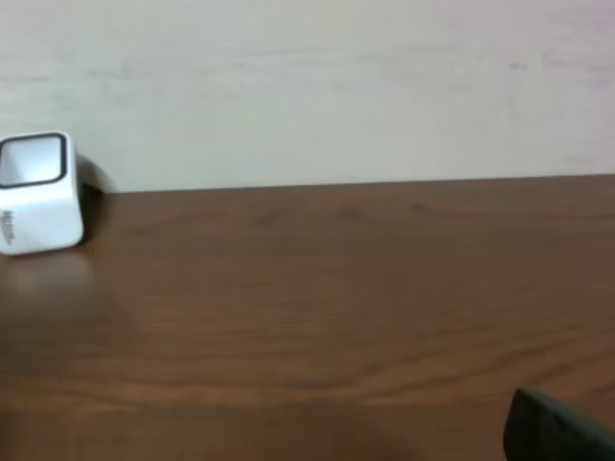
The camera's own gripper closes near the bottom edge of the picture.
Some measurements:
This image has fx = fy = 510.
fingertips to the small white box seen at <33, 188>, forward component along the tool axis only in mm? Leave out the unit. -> 381
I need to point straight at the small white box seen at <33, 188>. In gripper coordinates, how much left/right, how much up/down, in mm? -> 194 left / 69 down
